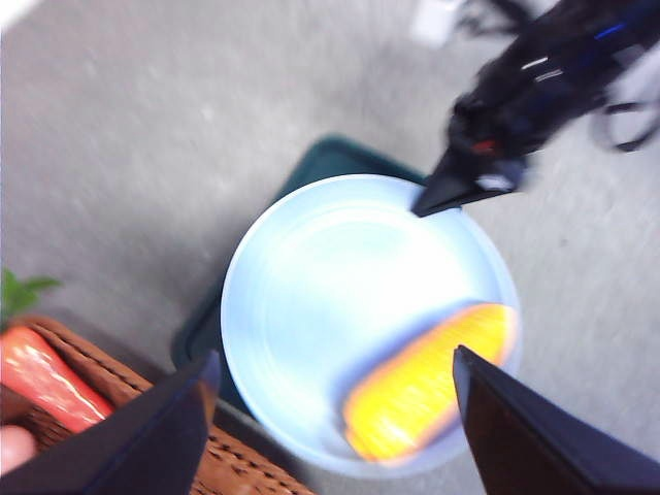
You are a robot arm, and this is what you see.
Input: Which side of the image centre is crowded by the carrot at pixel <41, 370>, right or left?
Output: left
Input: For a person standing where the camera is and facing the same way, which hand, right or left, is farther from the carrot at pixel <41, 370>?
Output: right
